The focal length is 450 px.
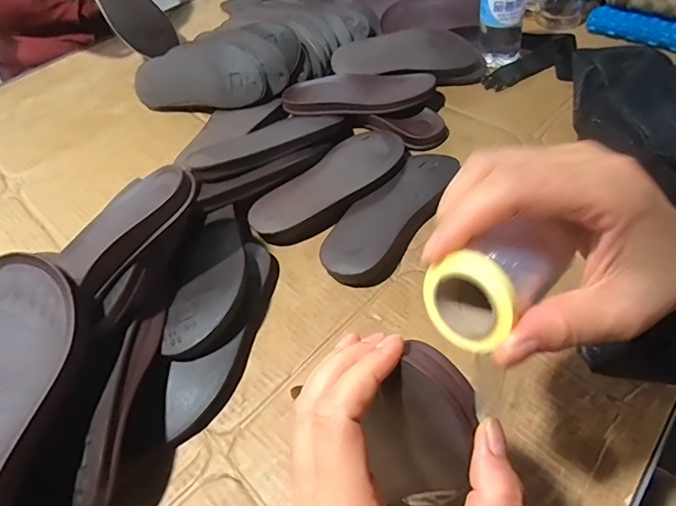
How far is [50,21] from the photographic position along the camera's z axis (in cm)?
90.1

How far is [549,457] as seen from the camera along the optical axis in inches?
13.28

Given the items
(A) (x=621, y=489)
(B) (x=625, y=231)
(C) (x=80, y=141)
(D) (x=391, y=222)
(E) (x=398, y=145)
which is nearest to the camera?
(B) (x=625, y=231)

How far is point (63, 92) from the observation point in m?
0.768

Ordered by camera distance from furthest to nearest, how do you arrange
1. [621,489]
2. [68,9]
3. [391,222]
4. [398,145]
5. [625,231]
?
[68,9] > [398,145] > [391,222] > [621,489] > [625,231]

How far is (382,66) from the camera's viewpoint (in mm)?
650

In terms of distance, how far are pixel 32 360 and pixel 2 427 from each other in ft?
0.142

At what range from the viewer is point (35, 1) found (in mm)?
869

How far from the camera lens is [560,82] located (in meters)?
0.601

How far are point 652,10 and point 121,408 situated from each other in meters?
0.861

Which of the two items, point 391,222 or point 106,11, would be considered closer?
point 391,222

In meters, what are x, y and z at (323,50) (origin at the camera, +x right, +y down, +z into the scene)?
(-0.019, -0.307, 0.664)

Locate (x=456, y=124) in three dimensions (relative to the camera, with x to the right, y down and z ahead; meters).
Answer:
(0.162, -0.176, 0.586)

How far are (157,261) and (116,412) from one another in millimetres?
137

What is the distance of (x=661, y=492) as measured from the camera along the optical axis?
43.9 centimetres

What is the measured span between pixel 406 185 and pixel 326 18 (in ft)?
1.145

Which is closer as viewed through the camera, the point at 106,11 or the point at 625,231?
the point at 625,231

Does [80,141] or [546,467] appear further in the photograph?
[80,141]

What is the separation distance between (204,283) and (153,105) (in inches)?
15.31

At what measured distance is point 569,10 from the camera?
73.4cm

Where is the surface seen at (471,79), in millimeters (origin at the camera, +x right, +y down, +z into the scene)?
(197, -256, 628)

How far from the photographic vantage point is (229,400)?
16.02 inches

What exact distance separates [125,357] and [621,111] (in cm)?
51.7
